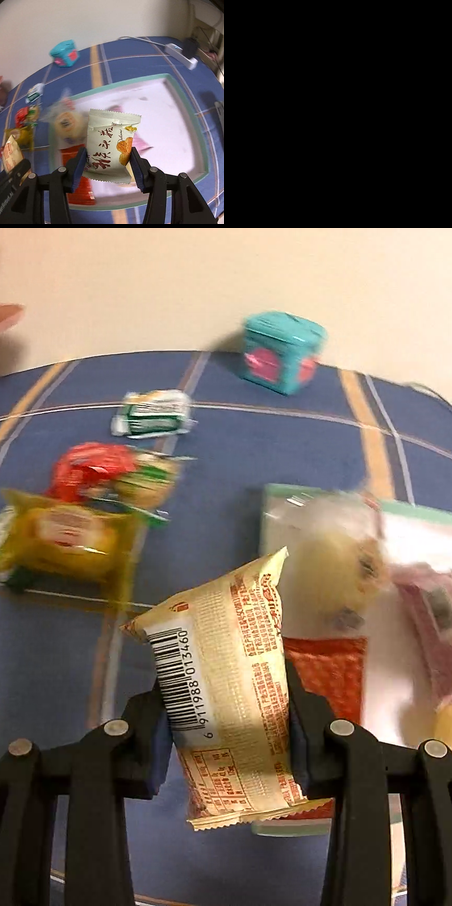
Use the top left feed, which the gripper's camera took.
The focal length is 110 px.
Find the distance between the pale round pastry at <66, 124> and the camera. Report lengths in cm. 16.8
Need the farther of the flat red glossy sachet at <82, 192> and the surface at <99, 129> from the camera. flat red glossy sachet at <82, 192>
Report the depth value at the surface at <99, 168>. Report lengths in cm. 10.1
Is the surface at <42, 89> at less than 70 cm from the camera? yep
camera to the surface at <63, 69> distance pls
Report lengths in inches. 13.3
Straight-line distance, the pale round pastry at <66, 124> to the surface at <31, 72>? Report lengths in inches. 18.2
